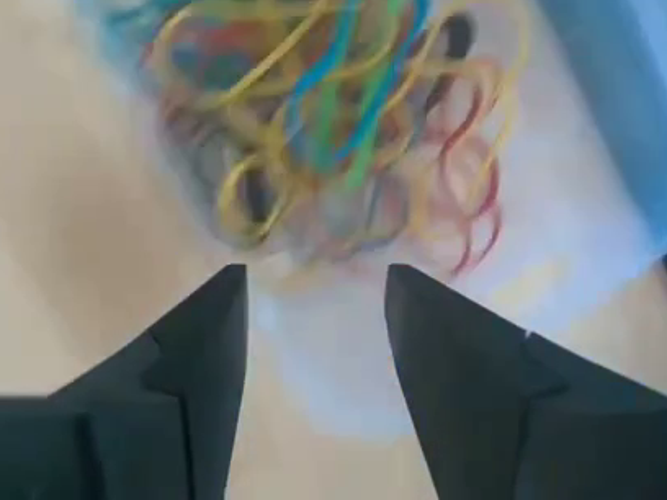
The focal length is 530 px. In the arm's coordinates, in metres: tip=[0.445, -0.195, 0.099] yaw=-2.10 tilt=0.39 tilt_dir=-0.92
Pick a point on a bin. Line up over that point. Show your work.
Bin: pixel (649, 191)
Where the gripper would land: (240, 253)
Error right in the image ≈ 0.194 m
Error up in the image ≈ 0.027 m
Image right, in the arm's axes = (cos(yaw), sin(yaw)) = (cos(-2.10), sin(-2.10)) = (-0.505, -0.863)
Image up, in the arm's axes = (-sin(yaw), cos(yaw)) = (0.863, -0.505)
Move = error right × image right + error up × image up = 0.194 × (-0.505, -0.863) + 0.027 × (0.863, -0.505) = (-0.075, -0.181) m
Goal = tip + move = (0.445, -0.195) + (-0.075, -0.181) = (0.370, -0.376) m
Length of the move = √((-0.075)² + (-0.181)²) = 0.196 m
Lined up before the move (within 0.02 m)? 0.196 ≥ 0.02, so no
